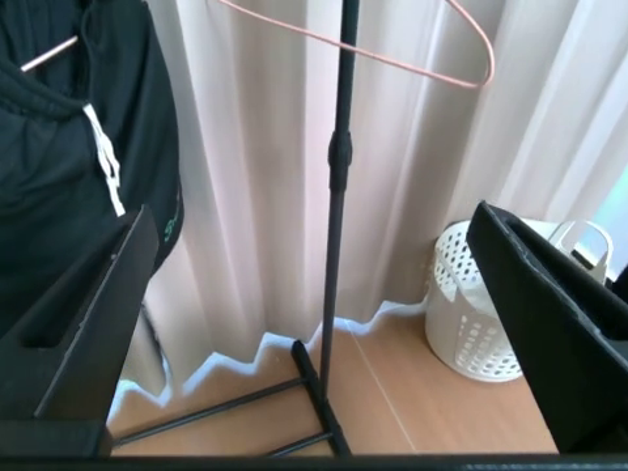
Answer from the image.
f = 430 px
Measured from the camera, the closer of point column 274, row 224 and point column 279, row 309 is point column 274, row 224.
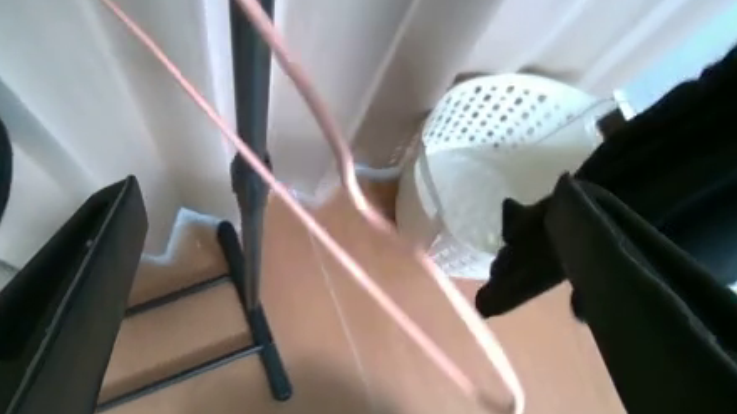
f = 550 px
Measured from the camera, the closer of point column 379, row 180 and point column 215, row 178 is point column 215, row 178.
